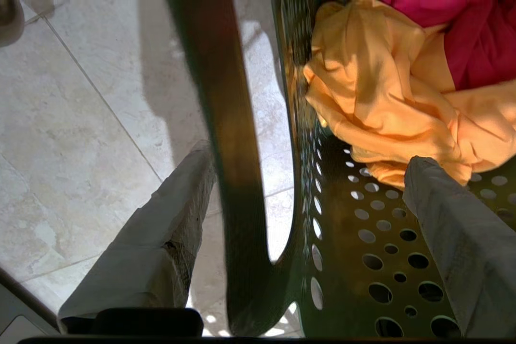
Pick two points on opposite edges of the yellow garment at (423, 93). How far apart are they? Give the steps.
Physical size ≈ 14.1 cm
Edges: (391, 184), (443, 38)
Apparent size = √((443 − 391)² + (184 − 38)²) = 155 px
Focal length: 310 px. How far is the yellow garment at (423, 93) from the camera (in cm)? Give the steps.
Distance = focal length × physical size / apparent size = 310 × 14.1 / 155 = 28.2 cm
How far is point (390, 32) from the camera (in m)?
0.266
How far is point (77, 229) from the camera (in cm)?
58.7
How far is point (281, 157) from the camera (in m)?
0.527
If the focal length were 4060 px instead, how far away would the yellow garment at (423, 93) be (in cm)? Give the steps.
Distance = focal length × physical size / apparent size = 4060 × 14.1 / 155 = 369.3 cm
